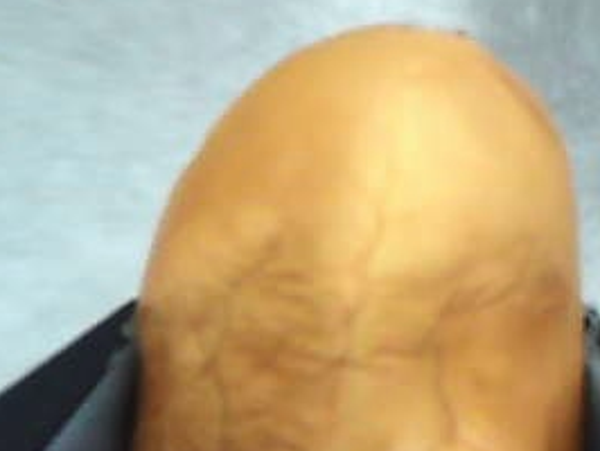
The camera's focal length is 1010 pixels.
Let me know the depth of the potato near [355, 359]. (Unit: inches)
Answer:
3.6 inches.
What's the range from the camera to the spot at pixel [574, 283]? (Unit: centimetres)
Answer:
10.8 centimetres.
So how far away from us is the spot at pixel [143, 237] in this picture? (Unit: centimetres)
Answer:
25.2 centimetres.
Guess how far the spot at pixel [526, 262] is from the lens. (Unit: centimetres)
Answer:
9.8 centimetres.
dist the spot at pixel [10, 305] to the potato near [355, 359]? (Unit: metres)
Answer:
0.188 metres.
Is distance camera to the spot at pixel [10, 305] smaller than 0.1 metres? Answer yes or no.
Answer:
No.
